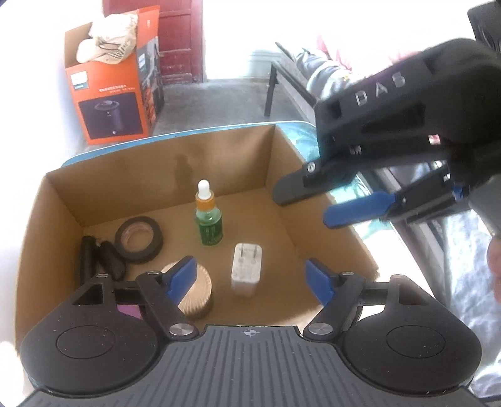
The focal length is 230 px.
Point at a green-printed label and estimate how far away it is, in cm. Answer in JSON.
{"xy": [211, 234], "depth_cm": 28.2}
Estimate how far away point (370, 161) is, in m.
0.10
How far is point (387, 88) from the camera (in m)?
0.07
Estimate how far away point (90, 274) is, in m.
0.24
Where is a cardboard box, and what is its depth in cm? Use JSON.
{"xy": [119, 100], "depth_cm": 102.4}
